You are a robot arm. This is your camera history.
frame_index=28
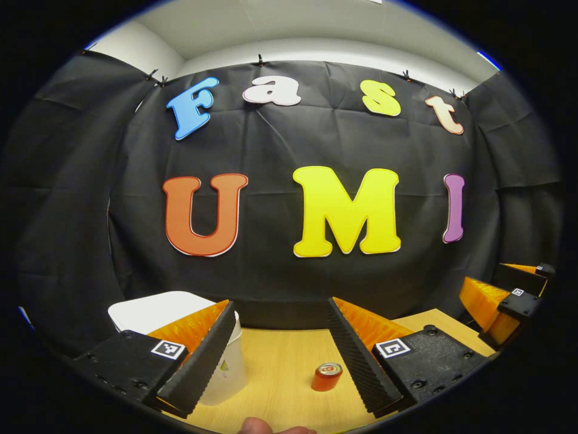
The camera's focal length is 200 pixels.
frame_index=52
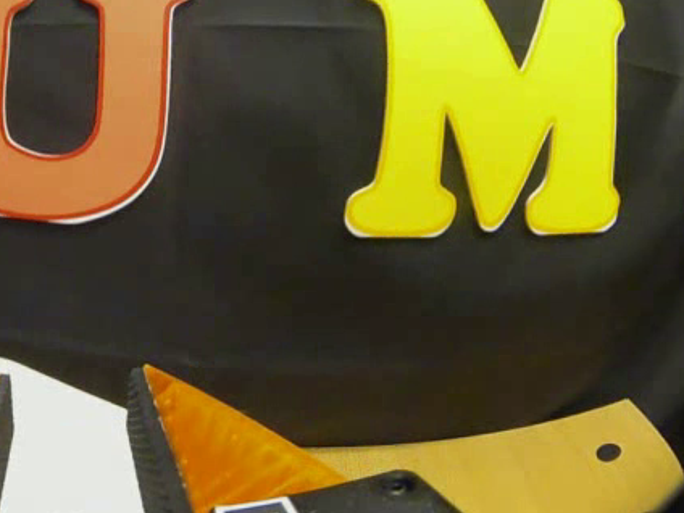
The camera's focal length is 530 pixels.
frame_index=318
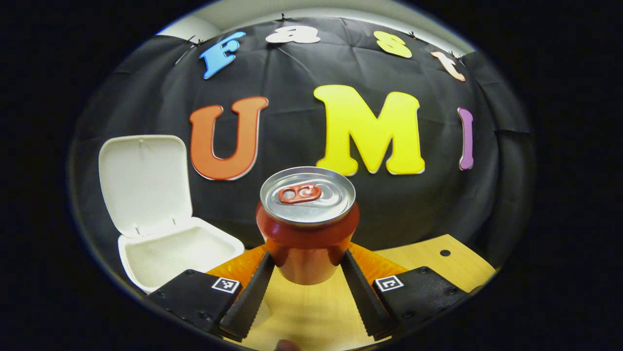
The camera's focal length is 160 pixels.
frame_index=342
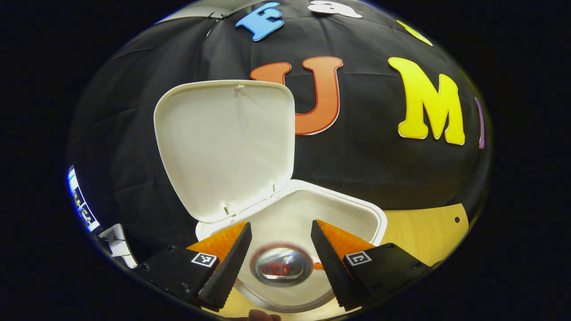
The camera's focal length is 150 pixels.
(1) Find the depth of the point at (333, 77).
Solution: 33.5 cm
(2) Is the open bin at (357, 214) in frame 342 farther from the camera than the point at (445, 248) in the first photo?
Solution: No
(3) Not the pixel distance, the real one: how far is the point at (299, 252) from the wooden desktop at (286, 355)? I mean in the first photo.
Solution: 38.1 cm
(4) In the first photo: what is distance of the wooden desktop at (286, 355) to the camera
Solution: 44.7 cm
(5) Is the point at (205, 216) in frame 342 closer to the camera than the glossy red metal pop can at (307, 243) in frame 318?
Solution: No
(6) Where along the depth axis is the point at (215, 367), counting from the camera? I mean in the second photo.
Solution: 51.4 cm
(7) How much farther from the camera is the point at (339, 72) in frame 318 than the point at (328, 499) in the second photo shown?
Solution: 30.7 cm
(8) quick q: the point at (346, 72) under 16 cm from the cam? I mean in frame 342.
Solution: No
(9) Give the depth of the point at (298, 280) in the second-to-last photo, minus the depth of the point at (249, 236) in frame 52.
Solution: -36.2 cm
